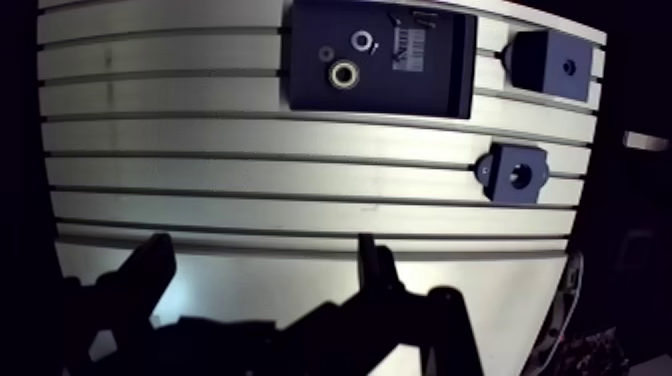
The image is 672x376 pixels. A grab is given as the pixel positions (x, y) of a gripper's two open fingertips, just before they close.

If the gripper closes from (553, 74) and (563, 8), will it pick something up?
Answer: No

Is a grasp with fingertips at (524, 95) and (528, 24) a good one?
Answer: Yes

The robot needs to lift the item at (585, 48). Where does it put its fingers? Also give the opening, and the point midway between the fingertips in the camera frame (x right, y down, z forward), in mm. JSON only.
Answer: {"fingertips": [[544, 99], [551, 28]], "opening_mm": 90, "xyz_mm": [264, -164, 393]}

